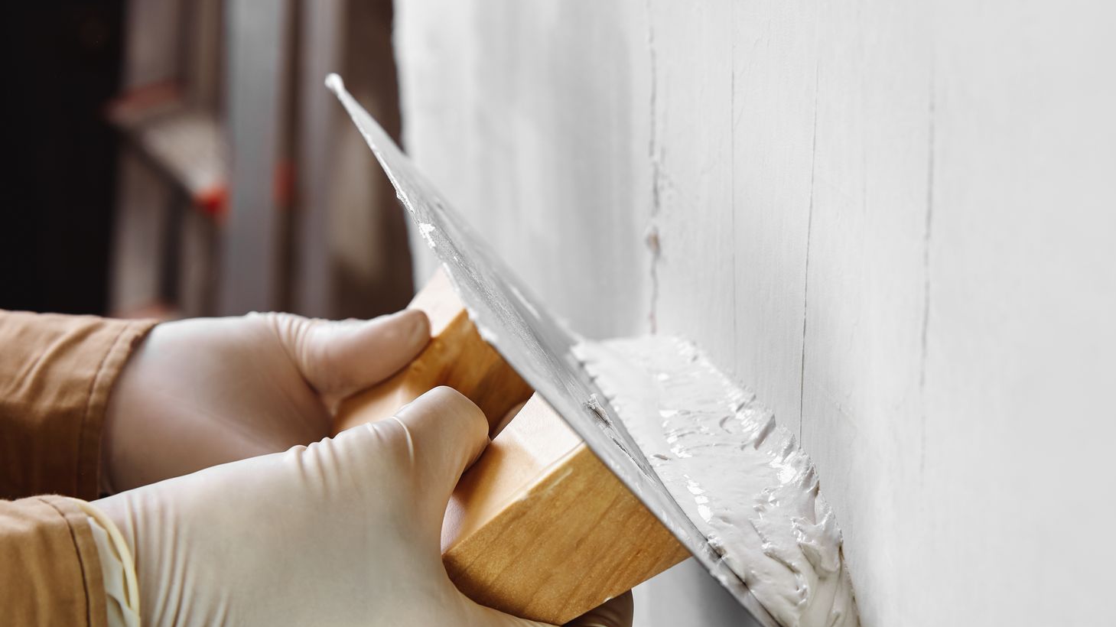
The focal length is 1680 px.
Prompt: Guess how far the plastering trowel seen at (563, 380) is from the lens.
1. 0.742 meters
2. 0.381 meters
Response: 2

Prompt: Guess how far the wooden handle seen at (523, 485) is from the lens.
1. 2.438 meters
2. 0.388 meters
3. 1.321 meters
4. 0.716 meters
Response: 2

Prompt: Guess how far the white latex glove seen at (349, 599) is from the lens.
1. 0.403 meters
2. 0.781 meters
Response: 1

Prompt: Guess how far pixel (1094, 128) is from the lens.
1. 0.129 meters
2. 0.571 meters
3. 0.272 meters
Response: 3

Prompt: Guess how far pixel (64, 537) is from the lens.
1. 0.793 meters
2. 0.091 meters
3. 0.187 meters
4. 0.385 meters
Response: 4

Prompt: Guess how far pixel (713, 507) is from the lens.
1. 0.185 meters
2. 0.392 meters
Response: 2

